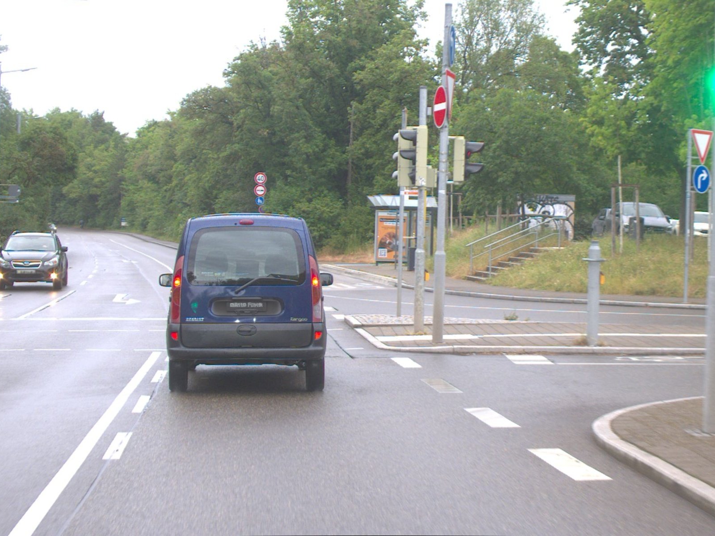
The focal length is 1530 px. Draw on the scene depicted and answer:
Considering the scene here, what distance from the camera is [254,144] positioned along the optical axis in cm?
7958

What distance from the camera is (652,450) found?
10.5 m

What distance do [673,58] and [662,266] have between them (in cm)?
830

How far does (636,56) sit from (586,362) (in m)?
34.4

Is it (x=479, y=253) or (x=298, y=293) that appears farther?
(x=479, y=253)

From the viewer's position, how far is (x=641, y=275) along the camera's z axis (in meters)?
36.7

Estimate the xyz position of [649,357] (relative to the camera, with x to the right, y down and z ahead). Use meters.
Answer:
(3.82, 1.16, 20.02)

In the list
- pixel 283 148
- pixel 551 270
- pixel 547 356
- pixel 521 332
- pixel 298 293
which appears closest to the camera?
pixel 298 293

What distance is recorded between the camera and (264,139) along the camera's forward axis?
79.6 m

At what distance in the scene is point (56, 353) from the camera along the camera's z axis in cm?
2010

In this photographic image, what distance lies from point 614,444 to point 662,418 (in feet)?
3.84

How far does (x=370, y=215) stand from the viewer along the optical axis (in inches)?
2879

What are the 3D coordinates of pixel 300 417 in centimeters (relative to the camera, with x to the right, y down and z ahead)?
(-49, 130, 1338)

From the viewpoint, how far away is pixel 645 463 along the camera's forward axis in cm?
1032

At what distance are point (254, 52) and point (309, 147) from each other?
576 centimetres

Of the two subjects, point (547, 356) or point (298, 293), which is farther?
point (547, 356)

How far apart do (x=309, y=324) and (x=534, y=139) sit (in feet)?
115

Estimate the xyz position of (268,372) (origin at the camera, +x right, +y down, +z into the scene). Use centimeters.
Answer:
(-86, 100, 1475)

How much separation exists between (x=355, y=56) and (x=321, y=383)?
6436 centimetres

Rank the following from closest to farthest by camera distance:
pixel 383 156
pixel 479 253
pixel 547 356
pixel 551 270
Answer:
pixel 547 356
pixel 551 270
pixel 479 253
pixel 383 156

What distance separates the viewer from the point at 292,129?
78852 millimetres

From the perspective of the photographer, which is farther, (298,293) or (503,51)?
(503,51)

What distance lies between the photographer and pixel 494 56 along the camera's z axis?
77.3 metres
